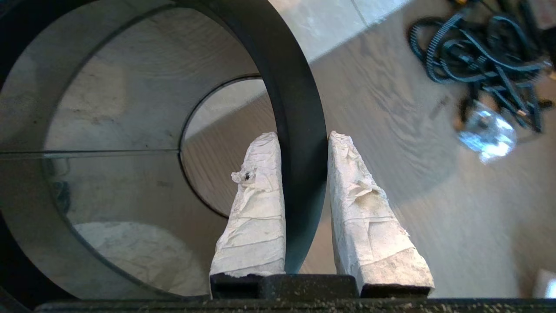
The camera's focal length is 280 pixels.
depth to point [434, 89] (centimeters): 84
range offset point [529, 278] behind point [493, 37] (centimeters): 14
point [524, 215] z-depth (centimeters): 95
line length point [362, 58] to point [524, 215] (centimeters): 80
